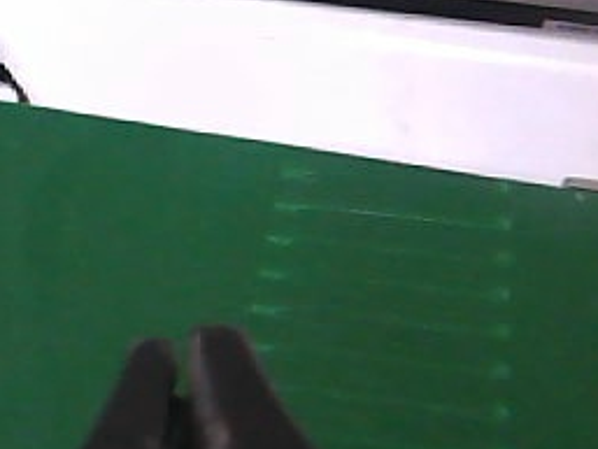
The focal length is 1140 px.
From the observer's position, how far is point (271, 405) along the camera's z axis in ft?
0.32

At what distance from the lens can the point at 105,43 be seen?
0.54m

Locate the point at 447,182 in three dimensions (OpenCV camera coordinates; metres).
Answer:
(0.051, -0.015, 0.396)

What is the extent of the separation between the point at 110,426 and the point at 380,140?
1.377ft

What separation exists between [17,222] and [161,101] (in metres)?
0.15

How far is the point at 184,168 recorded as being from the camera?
395 millimetres

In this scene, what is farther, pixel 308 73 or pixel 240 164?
pixel 308 73

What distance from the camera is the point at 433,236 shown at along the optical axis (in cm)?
38.1

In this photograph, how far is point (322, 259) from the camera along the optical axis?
1.223 ft

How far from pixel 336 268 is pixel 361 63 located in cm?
19.1

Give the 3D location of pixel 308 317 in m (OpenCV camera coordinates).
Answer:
(0.003, 0.028, 0.358)

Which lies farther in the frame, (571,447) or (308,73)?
(308,73)

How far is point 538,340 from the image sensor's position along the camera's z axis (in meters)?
0.36

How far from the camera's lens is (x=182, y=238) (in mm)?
376

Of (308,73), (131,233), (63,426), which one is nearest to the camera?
(63,426)

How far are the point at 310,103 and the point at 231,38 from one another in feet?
0.19

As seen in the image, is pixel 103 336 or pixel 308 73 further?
pixel 308 73

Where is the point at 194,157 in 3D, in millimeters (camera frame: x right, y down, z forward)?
(-37, -24, 400)

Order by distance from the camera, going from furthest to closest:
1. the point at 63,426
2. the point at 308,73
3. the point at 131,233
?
the point at 308,73 → the point at 131,233 → the point at 63,426

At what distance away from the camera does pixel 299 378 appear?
13.54 inches

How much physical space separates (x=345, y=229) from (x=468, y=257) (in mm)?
40

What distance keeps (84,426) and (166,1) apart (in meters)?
0.29

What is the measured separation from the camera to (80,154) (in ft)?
1.31
